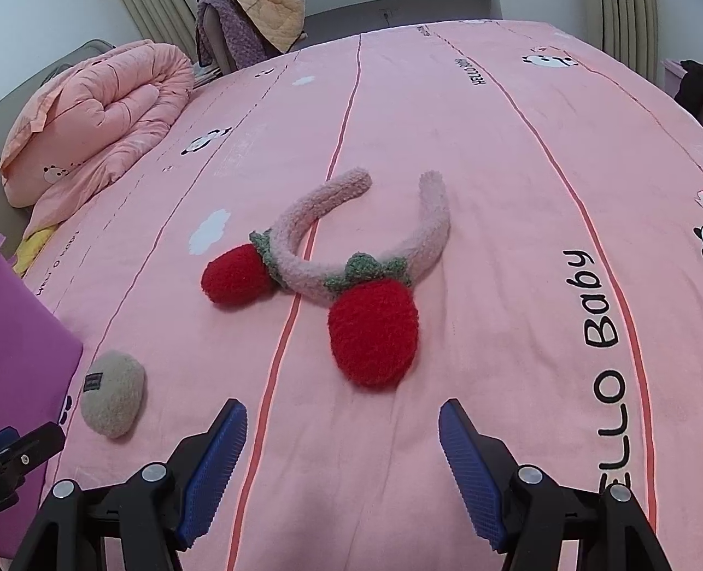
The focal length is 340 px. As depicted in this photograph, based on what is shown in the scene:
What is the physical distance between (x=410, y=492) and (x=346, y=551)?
47 mm

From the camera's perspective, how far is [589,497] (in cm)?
6.0

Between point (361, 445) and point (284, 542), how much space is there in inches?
2.86

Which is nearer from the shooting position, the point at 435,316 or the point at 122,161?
the point at 435,316

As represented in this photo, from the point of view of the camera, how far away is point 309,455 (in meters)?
0.173

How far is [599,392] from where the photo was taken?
0.147m

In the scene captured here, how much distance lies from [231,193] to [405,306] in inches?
12.56

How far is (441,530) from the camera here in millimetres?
130

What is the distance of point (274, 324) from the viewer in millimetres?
244

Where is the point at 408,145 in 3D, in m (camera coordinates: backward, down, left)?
(-0.361, -0.163, -0.065)

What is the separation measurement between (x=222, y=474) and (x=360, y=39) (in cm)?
130.1

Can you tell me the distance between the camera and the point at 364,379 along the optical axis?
18.0 centimetres

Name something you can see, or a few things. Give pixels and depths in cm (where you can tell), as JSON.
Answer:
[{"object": "pink bedsheet", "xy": [532, 184], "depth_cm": 26.5}, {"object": "folded pink duvet", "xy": [105, 113], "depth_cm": 67.8}, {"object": "chair", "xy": [223, 44]}]

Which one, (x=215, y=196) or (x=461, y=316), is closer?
(x=461, y=316)

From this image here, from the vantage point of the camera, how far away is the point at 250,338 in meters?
0.242

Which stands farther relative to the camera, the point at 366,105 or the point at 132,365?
the point at 366,105

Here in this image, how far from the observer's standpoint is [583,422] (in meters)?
0.141

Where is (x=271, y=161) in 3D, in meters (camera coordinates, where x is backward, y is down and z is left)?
(-0.436, -0.174, 0.108)
